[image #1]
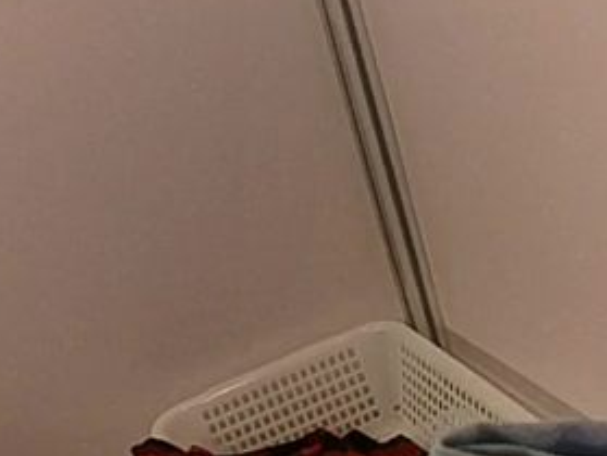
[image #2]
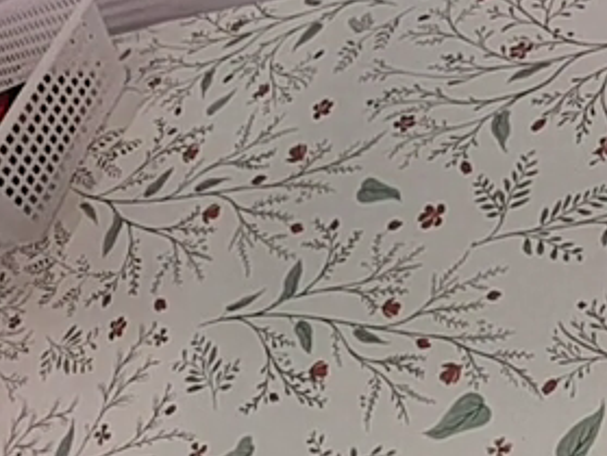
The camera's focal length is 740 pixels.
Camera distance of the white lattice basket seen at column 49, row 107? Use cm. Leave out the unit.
59.1
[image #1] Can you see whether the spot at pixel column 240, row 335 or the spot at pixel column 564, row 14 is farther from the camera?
spot at pixel column 240, row 335
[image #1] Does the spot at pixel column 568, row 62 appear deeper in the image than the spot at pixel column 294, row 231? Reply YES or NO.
NO.
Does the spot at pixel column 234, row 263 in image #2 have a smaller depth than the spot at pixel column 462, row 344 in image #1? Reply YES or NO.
YES.
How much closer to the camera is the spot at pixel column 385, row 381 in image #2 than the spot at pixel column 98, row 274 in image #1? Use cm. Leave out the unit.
27.9
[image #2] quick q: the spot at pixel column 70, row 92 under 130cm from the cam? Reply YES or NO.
YES.
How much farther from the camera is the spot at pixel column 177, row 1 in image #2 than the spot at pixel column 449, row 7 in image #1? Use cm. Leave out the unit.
19.1
